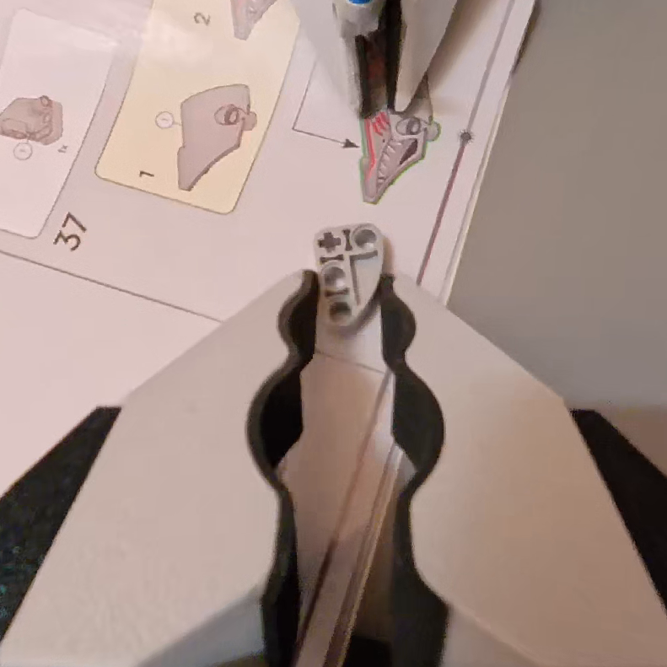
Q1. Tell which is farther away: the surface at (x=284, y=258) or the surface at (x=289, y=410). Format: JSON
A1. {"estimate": "surface at (x=284, y=258)"}

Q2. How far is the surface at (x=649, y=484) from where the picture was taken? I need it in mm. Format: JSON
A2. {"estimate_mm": 83}

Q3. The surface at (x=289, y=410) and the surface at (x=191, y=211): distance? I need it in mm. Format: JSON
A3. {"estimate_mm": 77}

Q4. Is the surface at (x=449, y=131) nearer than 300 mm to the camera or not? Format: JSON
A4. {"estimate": true}

